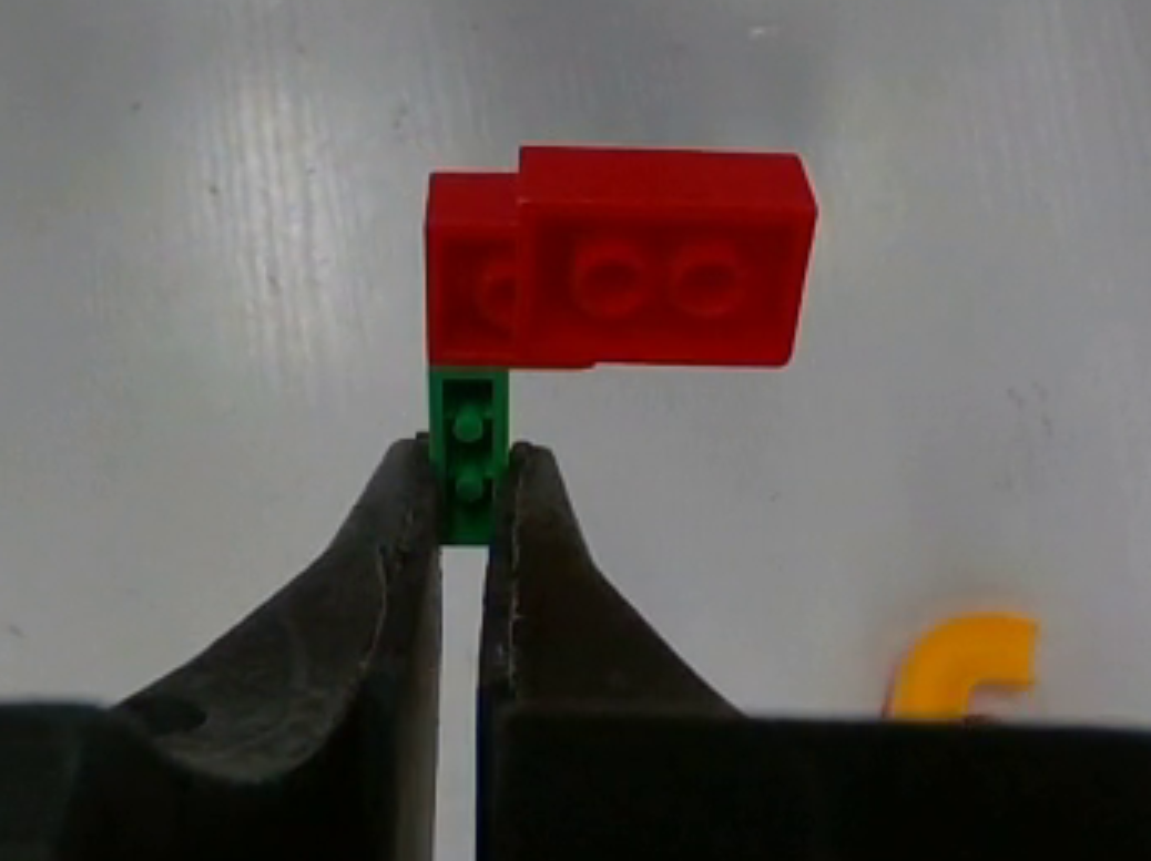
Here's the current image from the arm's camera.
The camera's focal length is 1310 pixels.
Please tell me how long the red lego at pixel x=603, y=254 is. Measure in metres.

Approximately 0.033 metres.

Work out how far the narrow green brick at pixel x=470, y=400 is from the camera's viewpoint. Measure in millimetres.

131 millimetres or so.

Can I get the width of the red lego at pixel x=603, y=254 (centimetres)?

Something like 1.8 centimetres.

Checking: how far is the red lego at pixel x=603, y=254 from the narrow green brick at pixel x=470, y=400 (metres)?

It's about 0.033 metres.

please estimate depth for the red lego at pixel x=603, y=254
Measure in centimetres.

That's 10.4 centimetres.

